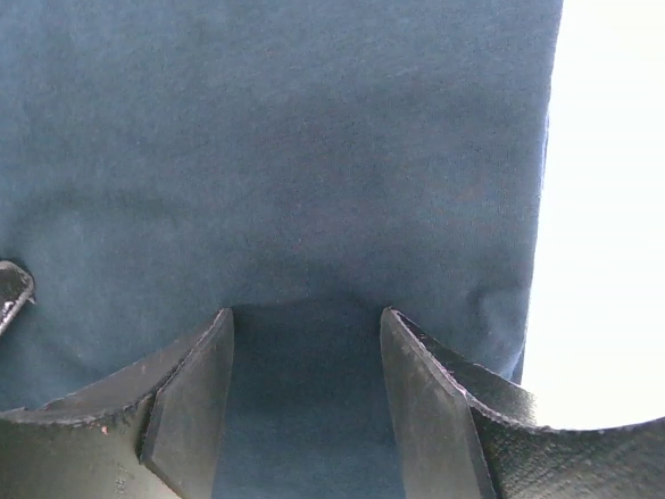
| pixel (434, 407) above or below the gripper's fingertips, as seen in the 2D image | below |
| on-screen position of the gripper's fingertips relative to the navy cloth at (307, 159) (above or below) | below |
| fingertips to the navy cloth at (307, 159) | 0.054 m |
